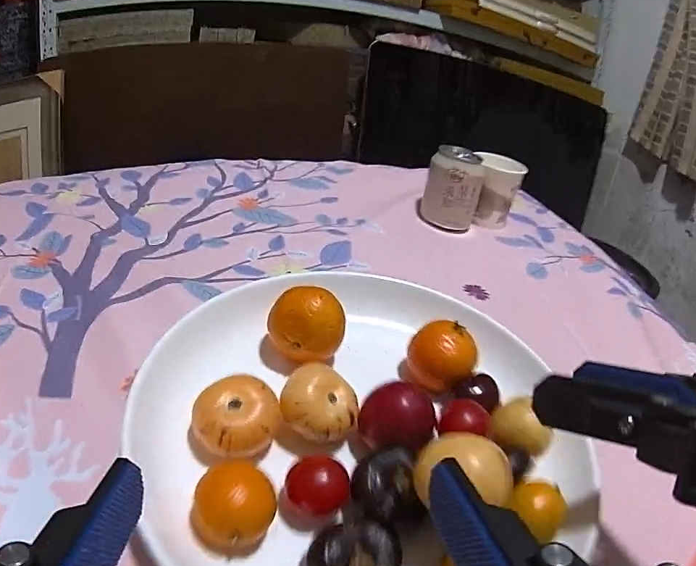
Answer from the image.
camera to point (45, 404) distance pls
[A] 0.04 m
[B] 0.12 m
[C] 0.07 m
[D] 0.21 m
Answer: D
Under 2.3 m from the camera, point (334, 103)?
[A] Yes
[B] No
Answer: A
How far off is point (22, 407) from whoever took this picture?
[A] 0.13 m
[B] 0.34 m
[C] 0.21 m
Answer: C
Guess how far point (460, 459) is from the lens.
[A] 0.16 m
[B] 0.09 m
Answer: A
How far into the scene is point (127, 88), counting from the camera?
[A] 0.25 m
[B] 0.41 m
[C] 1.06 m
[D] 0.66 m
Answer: C
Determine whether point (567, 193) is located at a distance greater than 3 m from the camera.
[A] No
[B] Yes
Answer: A
